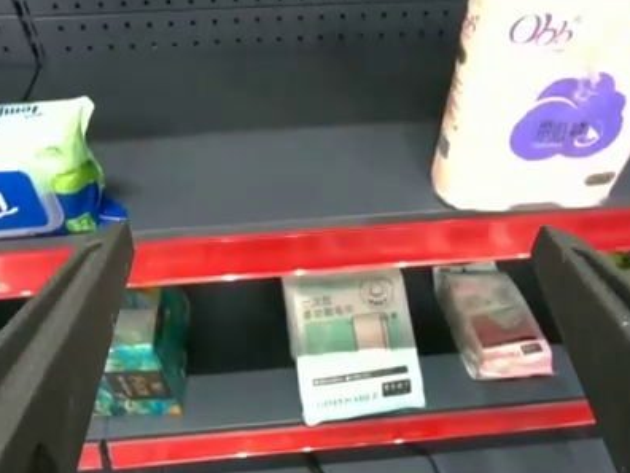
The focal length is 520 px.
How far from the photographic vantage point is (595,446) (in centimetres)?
106.5

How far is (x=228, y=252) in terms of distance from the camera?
1.403 ft

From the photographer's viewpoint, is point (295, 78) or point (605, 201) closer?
point (605, 201)

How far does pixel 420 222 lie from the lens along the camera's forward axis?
44.5 cm

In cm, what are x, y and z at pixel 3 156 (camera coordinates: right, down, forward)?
(-21.2, -5.4, 35.2)

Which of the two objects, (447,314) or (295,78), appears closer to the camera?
(295,78)

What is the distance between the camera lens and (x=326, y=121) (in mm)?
531

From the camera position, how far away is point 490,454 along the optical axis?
3.428ft

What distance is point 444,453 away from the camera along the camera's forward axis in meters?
1.039

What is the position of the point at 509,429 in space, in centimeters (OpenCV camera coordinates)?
(28.5, 28.2, 76.1)

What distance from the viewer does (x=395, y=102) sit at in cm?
55.6

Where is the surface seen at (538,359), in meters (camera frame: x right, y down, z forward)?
(0.329, 0.181, 0.772)

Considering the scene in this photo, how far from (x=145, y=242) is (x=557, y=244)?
349 mm

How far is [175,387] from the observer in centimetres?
67.4

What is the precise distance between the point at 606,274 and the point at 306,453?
984mm

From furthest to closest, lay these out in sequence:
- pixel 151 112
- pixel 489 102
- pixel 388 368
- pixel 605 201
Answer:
pixel 388 368, pixel 151 112, pixel 605 201, pixel 489 102

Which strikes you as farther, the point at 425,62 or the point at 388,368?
the point at 388,368

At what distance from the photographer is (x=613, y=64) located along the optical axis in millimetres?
363

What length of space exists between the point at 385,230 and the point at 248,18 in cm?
31.0

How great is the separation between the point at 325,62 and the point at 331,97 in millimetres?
66

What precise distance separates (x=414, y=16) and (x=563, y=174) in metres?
0.294

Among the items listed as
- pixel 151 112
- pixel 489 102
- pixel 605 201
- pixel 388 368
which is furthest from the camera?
pixel 388 368

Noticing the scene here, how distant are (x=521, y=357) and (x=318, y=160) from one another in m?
0.481
